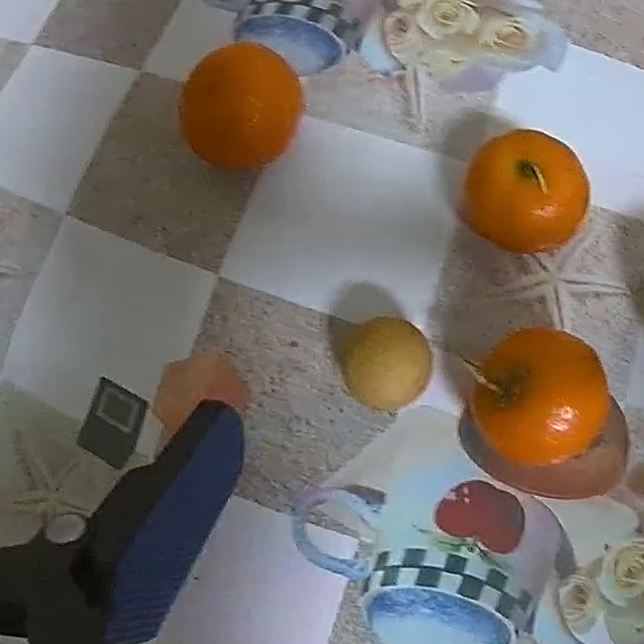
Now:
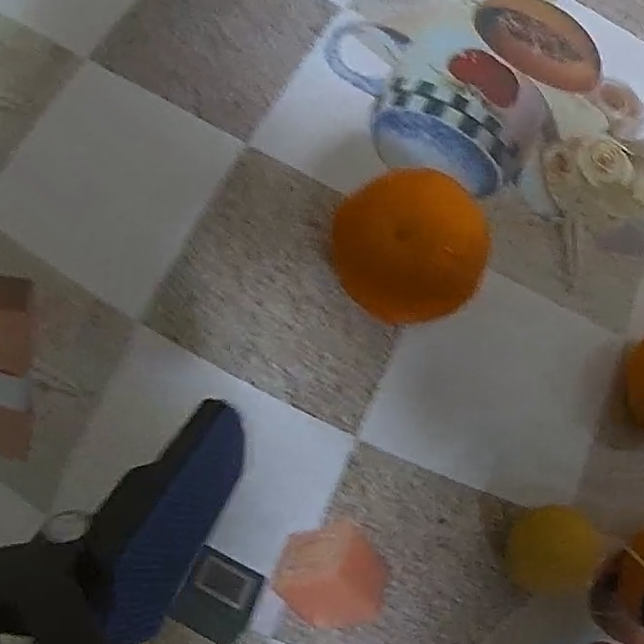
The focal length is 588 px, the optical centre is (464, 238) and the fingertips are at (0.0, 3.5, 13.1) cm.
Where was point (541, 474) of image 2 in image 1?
[388, 295]
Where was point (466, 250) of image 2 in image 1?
[270, 97]
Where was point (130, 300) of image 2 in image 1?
[58, 199]
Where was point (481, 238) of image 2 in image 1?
[288, 87]
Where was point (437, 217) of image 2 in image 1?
[237, 73]
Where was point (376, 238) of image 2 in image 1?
[197, 103]
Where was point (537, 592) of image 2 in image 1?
[393, 417]
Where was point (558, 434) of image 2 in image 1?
[405, 257]
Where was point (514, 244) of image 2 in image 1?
[356, 99]
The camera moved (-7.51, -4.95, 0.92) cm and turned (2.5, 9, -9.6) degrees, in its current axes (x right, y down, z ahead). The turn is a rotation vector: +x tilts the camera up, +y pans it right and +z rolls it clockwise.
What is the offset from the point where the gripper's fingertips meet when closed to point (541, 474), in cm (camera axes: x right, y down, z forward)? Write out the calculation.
Match in image 1: (388, 295)
Lens distortion: large, but it has little effect on this depth
Corrected for the turn = (388, 295) rotated by (-2.5, -9, 9.6) degrees = (280, 301)
Disparity in x = 280 - 541 = -261 px
Pixels from centre = 280 - 464 = -184 px
Depth = (focal length * move right - pixels from centre * move ahead) / disparity = (588 * (-7.51) - (-184) * 0.92) / (-261) = (-4415.88 - (-169.28)) / (-261) = -4246.6 / (-261) = 16.3 cm
Right of the camera ≈ 2.3 cm
Down from the camera ≈ 7.0 cm
Offset = (right, down, depth) - fingertips = (2.3, 7.0, 16.3) - (0.0, 3.5, 13.1) = (2.3, 3.5, 3.2) cm
Between the fingers? no
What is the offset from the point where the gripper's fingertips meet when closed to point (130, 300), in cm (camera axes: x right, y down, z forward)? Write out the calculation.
Match in image 1: (58, 199)
Lens distortion: too large to triangulate
Estimated depth ≈ 13.9 cm
Right of the camera ≈ -9.0 cm
Down from the camera ≈ 1.6 cm
Offset = (right, down, depth) - fingertips = (-9.0, 1.6, 13.9) - (0.0, 3.5, 13.1) = (-9.0, -1.9, 0.8) cm
Between the fingers? no
